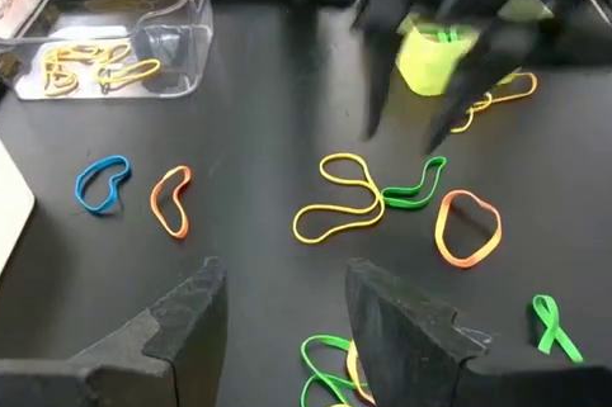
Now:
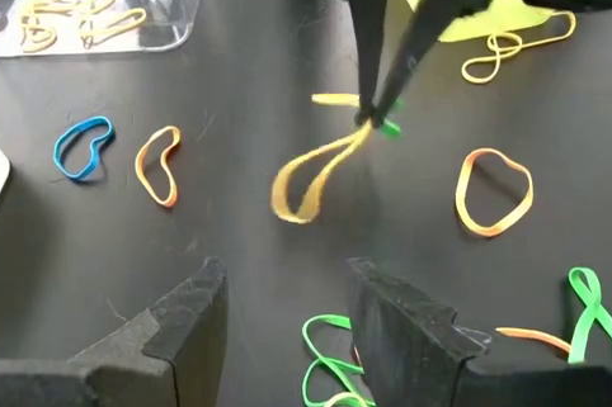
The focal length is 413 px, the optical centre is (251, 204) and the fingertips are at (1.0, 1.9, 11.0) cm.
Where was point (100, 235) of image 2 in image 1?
[118, 263]
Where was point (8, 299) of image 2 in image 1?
[31, 321]
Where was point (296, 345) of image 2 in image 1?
[295, 362]
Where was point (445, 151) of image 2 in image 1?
[426, 193]
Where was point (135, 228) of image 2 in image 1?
[148, 257]
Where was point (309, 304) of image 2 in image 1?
[307, 324]
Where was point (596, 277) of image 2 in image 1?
[554, 302]
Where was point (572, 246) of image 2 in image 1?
[535, 278]
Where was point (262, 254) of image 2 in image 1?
[264, 280]
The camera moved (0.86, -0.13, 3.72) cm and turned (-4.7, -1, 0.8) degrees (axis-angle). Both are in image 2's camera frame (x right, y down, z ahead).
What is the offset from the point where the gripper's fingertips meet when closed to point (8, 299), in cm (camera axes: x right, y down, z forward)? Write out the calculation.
In image 1: (31, 321)
Lens distortion: small
Without the rotation = (31, 321) rotated by (4.7, 1, -0.8) degrees = (46, 287)
Parallax in x = 46 - 8 = 38 px
Pixels from centre = 46 - 251 = -205 px
Depth = (focal length * move right - pixels from centre * move ahead) / parallax = (413 * 0.86 - (-205) * 3.72) / 38 = (355.18 - (-762.6)) / 38 = 1117.78 / 38 = 29.4 cm
Right of the camera: about -17.5 cm
Down from the camera: about 6.9 cm
Offset = (right, down, depth) - fingertips = (-17.5, 6.9, 29.4) - (1.0, 1.9, 11.0) = (-18.5, 5.0, 18.4) cm
Between the fingers? no
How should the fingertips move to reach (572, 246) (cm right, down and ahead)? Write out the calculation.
In image 1: (535, 278)
Lens distortion: small
Without the rotation = (535, 278) rotated by (4.7, 1, -0.8) degrees = (543, 240)
Parallax in x = 543 - 572 = -29 px
Pixels from centre = 543 - 251 = 292 px
Depth = (focal length * move right - pixels from centre * move ahead) / parallax = (413 * 0.86 - 292 * 3.72) / (-29) = (355.18 - 1086.24) / (-29) = -731.06 / (-29) = 25.2 cm
Right of the camera: about 19.9 cm
Down from the camera: about 2.6 cm
Offset = (right, down, depth) - fingertips = (19.9, 2.6, 25.2) - (1.0, 1.9, 11.0) = (18.9, 0.7, 14.2) cm
Between the fingers? no
